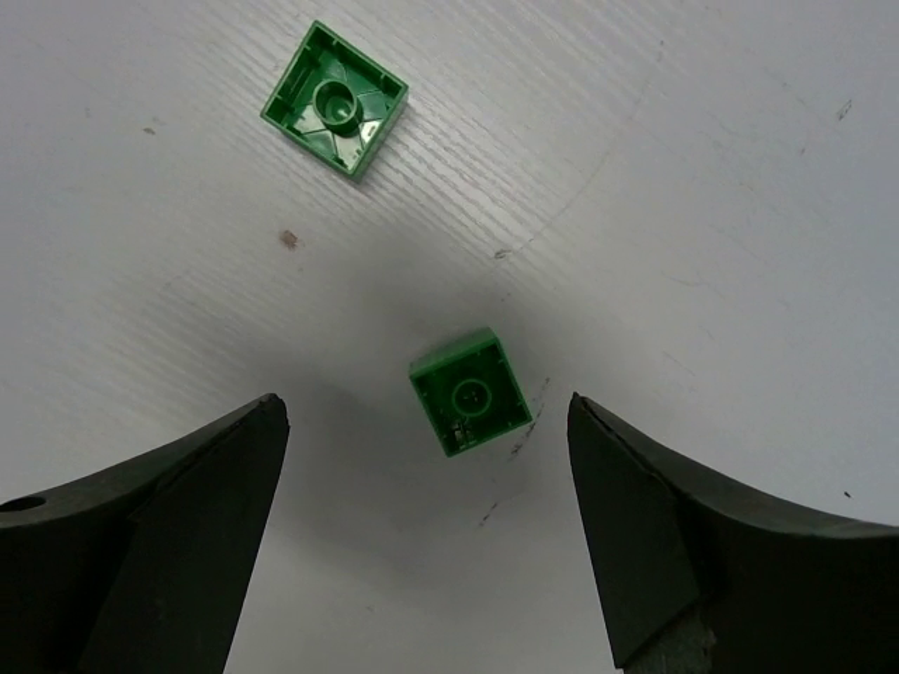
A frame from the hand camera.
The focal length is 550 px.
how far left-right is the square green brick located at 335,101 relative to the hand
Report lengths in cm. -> Left by 3.0 cm.
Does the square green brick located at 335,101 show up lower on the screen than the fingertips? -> No.
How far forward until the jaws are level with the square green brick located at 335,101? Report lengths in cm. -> 8.6 cm.
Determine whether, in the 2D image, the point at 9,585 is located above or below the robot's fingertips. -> Below.
